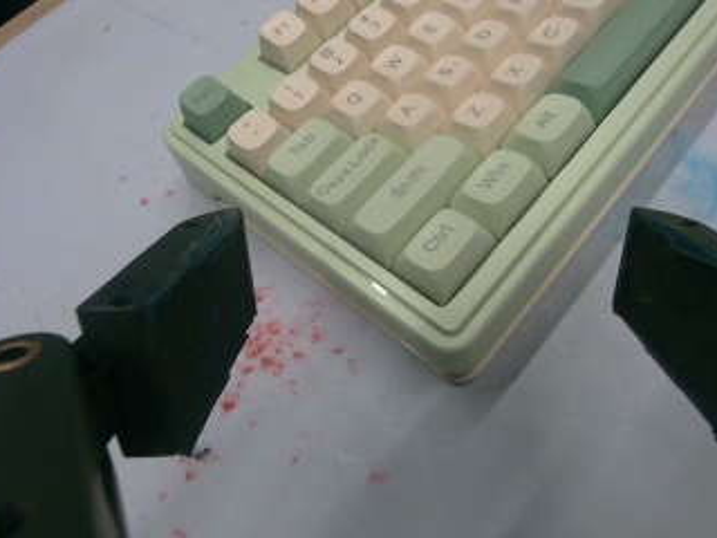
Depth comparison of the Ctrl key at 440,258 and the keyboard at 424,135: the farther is the keyboard.
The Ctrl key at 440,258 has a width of 2.2 cm.
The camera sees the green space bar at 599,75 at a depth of 13.7 cm.
